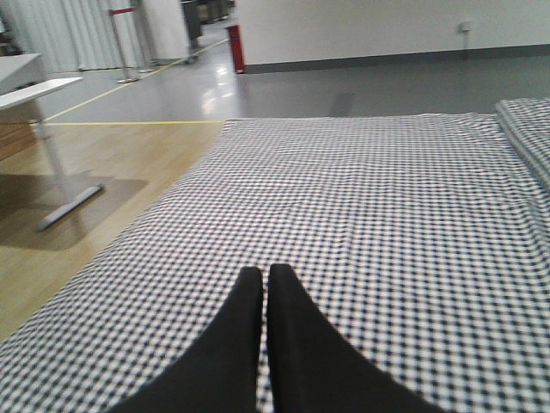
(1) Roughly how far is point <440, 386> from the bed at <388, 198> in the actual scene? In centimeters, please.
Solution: 53.6 cm
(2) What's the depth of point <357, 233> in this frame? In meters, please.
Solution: 0.933 m
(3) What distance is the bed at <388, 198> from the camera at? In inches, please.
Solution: 41.6 in
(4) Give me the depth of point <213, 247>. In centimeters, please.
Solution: 87.6 cm
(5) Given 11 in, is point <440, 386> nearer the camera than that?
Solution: no
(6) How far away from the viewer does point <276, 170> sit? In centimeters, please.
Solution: 115.1 cm
